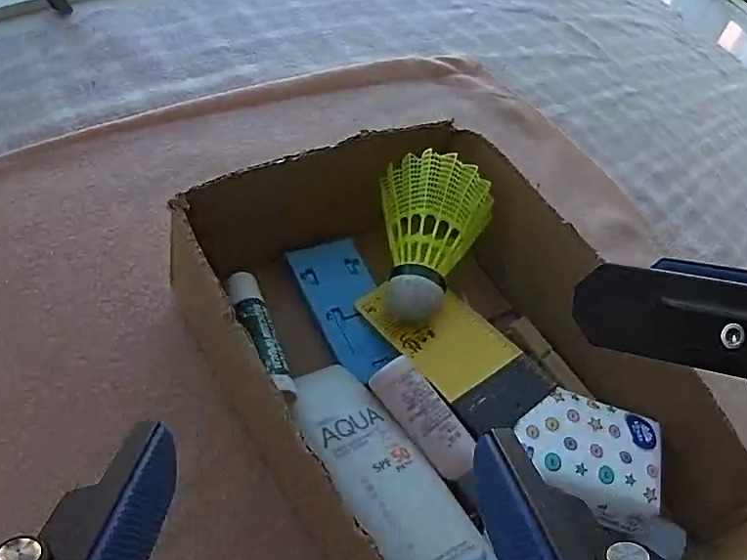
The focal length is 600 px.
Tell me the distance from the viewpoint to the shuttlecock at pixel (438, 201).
28.5 cm
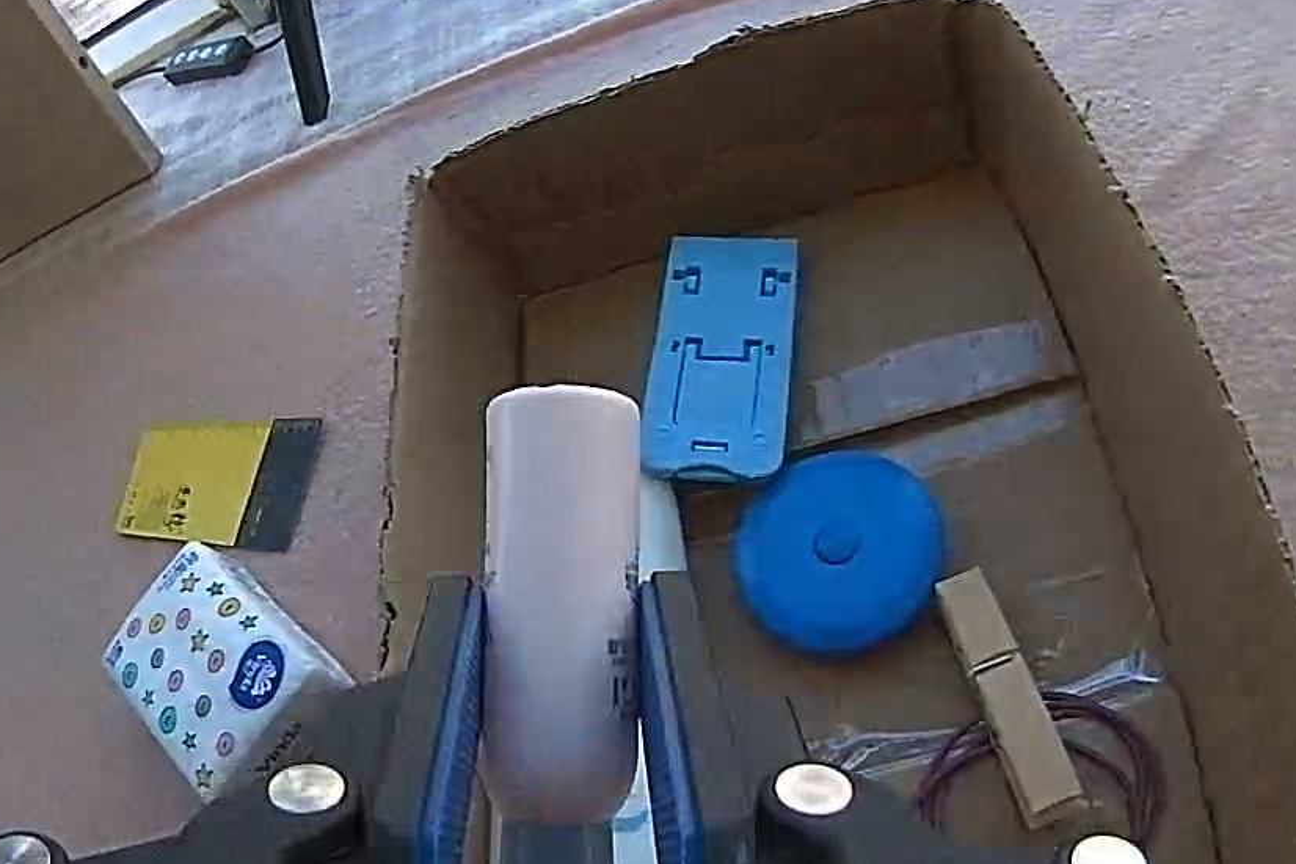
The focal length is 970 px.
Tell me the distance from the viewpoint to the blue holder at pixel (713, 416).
24.0 cm
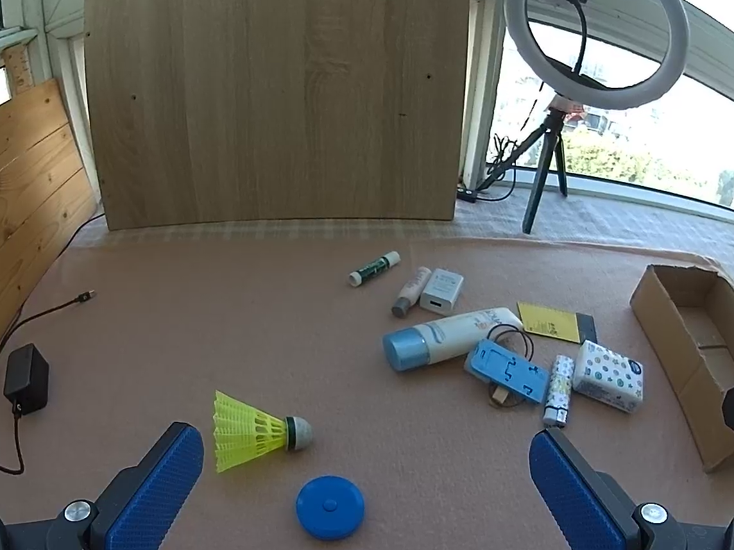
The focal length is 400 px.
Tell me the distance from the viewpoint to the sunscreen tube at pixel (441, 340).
35.8 cm
